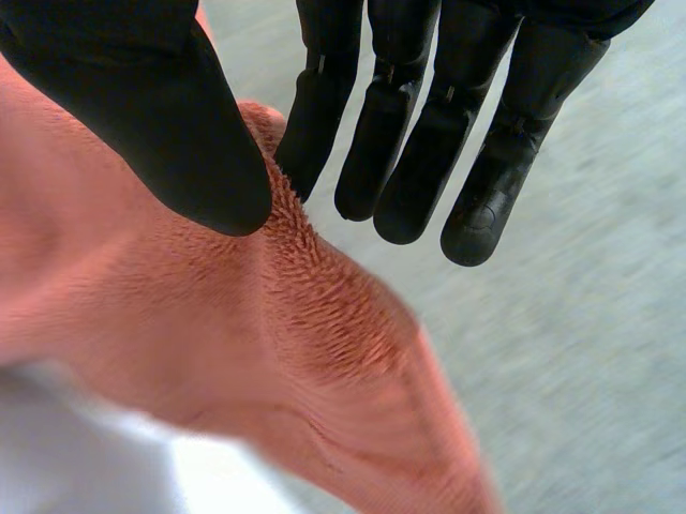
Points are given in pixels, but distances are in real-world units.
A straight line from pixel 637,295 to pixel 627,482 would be 23.4 centimetres long.
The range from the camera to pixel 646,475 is 52.0 centimetres.
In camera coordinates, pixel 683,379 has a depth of 52.9 centimetres.
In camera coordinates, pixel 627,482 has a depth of 52.1 centimetres.
